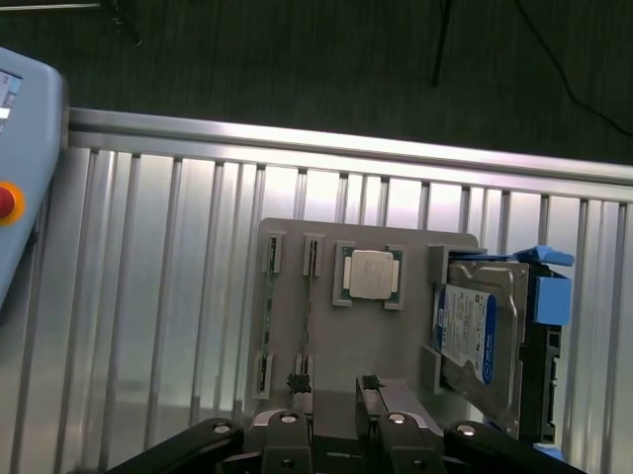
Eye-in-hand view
Along the camera's viewing axis, the teach pendant @ (20,148) is 32.6 centimetres out.
Point (114,135) appears at a camera distance of 36.8 centimetres.
The 3D distance between the blue-labelled hard drive @ (474,335) and the slatted metal table @ (159,297) comes to 27.4 centimetres.
The blue-labelled hard drive @ (474,335) appears at a camera distance of 27.3 centimetres.
The distance between the camera and point (628,273) comes out to 38.2 centimetres.
Measured from the camera, the slatted metal table @ (159,297) is 36.4 centimetres away.
